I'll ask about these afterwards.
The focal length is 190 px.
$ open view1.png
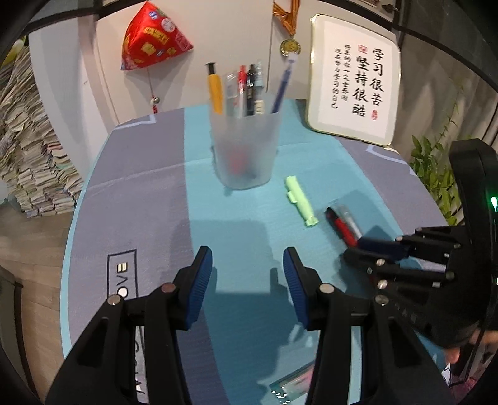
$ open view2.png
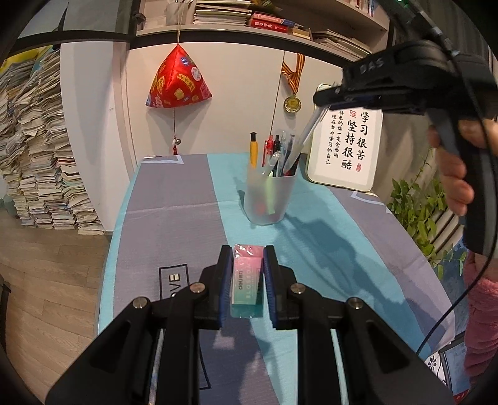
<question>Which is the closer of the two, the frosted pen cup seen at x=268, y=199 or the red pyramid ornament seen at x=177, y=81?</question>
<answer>The frosted pen cup.</answer>
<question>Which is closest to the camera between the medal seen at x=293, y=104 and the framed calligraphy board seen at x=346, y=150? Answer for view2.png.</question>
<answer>The framed calligraphy board.</answer>
